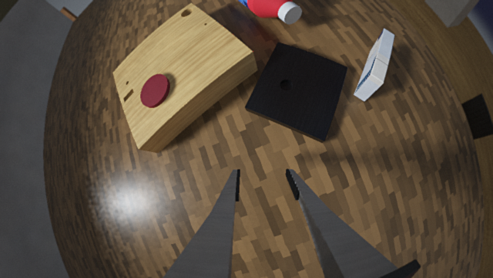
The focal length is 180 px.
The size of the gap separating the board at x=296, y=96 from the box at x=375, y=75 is 1.8 cm.
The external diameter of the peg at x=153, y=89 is 4.4 cm.
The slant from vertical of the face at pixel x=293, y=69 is 90°.
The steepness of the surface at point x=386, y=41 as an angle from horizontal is 1°.
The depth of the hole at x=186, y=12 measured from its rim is 1.0 cm.
